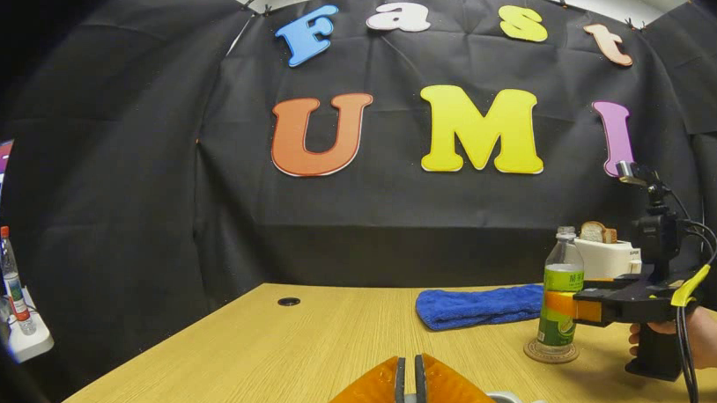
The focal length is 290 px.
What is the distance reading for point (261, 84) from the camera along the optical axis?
820mm

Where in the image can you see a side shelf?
[23, 334]

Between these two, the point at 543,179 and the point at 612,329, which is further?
the point at 543,179

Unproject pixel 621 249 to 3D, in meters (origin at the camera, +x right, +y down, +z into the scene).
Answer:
(0.492, 0.080, 0.351)

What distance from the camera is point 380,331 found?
0.421 m

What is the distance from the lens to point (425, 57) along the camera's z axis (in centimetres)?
73.1

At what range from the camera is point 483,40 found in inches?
27.42

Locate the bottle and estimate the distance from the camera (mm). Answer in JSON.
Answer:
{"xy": [561, 274], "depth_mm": 269}

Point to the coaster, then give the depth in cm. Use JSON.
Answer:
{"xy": [550, 352], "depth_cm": 26.2}

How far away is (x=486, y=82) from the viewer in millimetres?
675

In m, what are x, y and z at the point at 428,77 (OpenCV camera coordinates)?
(0.180, -0.410, 0.718)

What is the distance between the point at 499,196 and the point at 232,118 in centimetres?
82.6

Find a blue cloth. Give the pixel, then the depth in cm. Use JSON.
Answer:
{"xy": [472, 306], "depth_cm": 41.7}

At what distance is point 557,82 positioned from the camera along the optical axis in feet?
2.034

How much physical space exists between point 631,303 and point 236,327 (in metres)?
0.572

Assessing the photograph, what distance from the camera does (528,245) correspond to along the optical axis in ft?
1.981

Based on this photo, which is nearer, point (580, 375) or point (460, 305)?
point (580, 375)

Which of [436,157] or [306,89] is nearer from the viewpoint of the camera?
[436,157]

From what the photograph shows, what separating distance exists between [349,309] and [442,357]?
255 millimetres

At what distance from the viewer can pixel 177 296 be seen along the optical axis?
26.59 inches

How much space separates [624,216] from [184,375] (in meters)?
1.045

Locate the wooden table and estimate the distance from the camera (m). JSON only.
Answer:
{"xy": [265, 361], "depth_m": 0.317}
